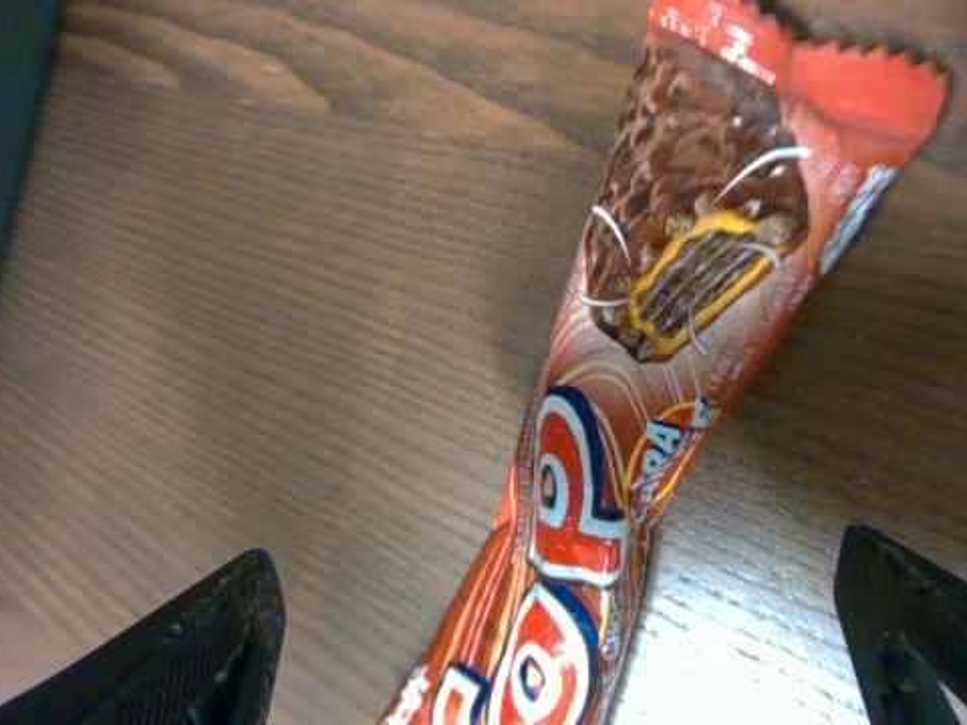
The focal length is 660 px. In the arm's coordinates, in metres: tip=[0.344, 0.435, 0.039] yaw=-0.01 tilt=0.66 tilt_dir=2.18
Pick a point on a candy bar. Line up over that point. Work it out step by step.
Candy bar: at (681, 303)
Going straight down, the gripper lands at: (585, 575)
Error right in the picture: about 0.017 m
Error up in the picture: about 0.045 m
Picture right, in the arm's axes = (cos(yaw), sin(yaw)) = (cos(-0.01), sin(-0.01)) = (1.000, -0.010)
Picture up, in the arm's axes = (-sin(yaw), cos(yaw)) = (0.010, 1.000)
Move = error right * picture right + error up * picture up = 0.017 * (1.000, -0.010) + 0.045 * (0.010, 1.000) = (0.017, 0.045) m
Goal = tip + move = (0.344, 0.435) + (0.017, 0.045) = (0.361, 0.480) m
Length of the move = sqrt(0.017^2 + 0.045^2) = 0.048 m
Lined up before moving (within 0.02 m)? 0.048 >= 0.02, so no
